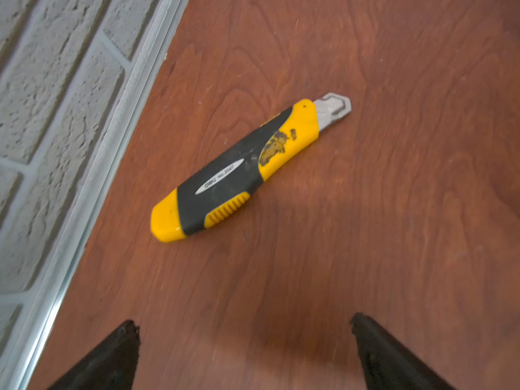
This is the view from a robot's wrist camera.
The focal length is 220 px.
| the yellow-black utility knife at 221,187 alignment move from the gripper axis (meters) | 0.018 left / 0.027 up |
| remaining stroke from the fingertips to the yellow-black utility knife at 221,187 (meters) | 0.073 |
